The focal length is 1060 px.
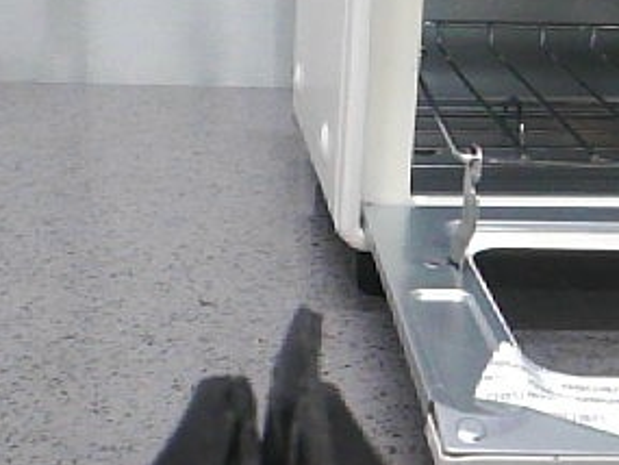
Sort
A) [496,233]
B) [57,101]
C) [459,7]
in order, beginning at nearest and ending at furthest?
[496,233], [459,7], [57,101]

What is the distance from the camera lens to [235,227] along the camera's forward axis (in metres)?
0.492

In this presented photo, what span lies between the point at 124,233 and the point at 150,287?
0.064 m

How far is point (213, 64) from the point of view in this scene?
76.0 centimetres

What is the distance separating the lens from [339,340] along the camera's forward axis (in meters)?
0.381

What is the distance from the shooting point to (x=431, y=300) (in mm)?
324

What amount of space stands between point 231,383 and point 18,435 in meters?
0.212

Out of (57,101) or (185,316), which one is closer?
(185,316)

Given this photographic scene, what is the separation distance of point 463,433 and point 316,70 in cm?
23.8

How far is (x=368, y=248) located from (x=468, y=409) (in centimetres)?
12.9

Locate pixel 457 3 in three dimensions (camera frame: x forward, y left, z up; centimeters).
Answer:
(60.4, -8.3, 13.0)

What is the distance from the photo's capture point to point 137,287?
0.419 meters

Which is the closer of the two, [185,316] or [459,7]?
[185,316]

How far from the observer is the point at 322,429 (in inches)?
4.14

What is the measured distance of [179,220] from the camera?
49.5 cm

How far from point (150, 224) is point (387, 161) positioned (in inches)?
5.66

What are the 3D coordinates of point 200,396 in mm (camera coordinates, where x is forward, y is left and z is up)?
(116, 12, -18)

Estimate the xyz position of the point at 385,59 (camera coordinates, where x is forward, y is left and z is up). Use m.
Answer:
(0.372, -0.027, 0.060)

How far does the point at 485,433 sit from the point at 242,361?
123 millimetres

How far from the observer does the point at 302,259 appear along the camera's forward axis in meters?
0.453

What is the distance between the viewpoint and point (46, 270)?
43.3cm

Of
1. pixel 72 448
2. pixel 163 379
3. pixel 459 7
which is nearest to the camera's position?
pixel 72 448

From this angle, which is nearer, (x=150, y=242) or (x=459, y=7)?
(x=150, y=242)
